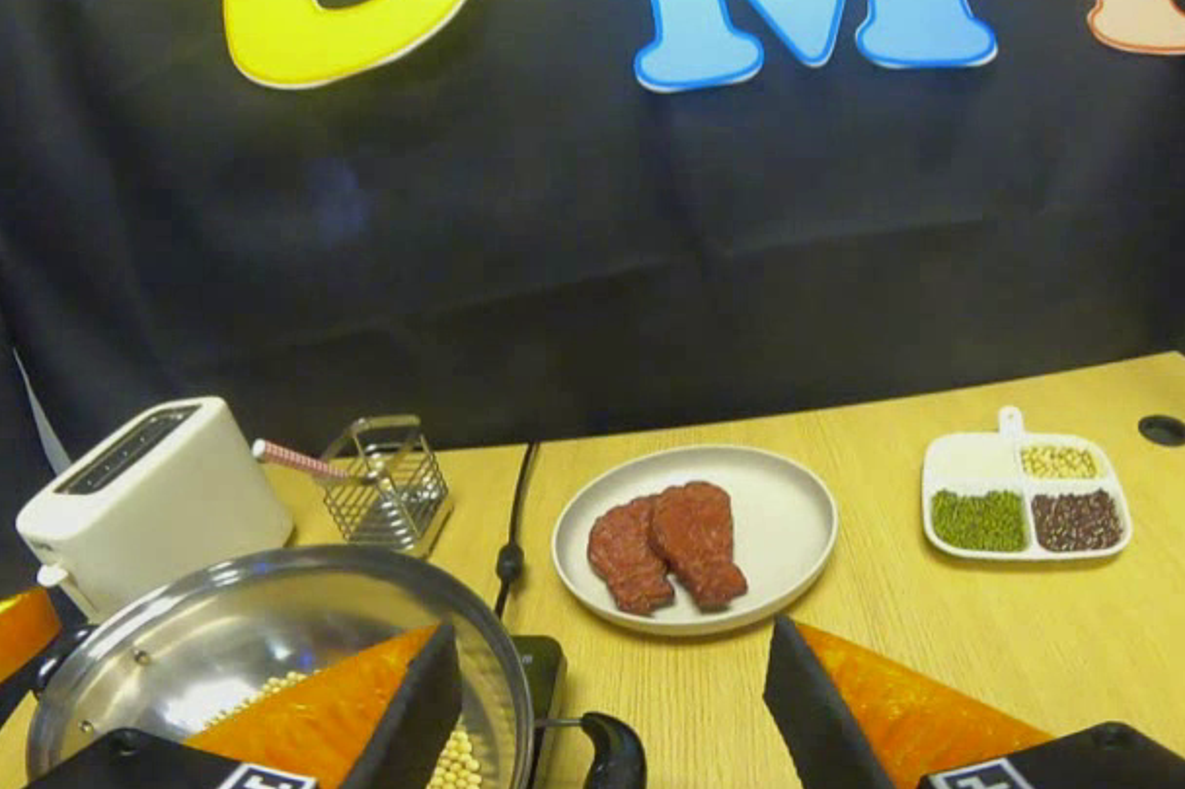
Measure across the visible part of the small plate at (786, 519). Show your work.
True size ≈ 21.0 cm
Opposite edges: (552, 550), (836, 531)
Size in pixels = sqrt((836 - 552)^2 + (550 - 531)^2) = 285 px
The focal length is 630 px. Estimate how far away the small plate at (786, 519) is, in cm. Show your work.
Distance = focal length * true size / size in pixels = 630 * 21.0 / 285 = 46.4 cm
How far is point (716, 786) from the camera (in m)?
0.262
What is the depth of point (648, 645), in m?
0.375
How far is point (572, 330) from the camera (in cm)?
63.2
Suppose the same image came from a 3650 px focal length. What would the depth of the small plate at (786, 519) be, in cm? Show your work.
Distance = focal length * true size / size in pixels = 3650 * 21.0 / 285 = 268.9 cm
